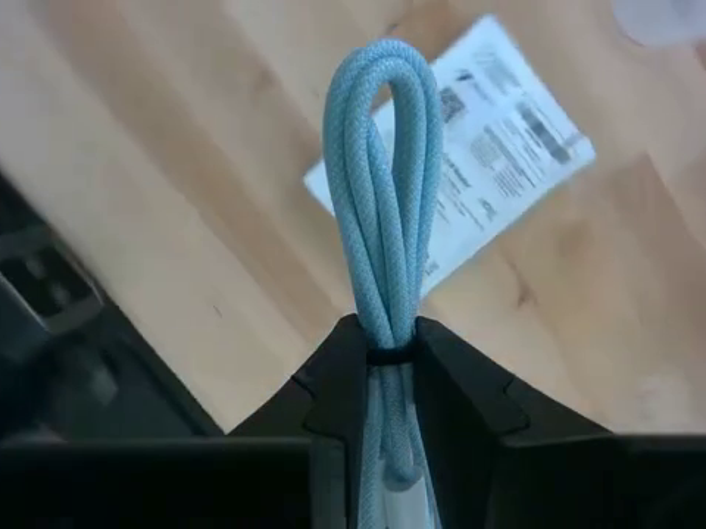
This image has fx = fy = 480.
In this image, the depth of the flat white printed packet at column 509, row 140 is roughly 20.0 cm.
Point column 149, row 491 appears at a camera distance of 3.4 cm.
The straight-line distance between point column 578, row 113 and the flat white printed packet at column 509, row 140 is 5.0 cm.
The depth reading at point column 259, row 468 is 3.4 cm.
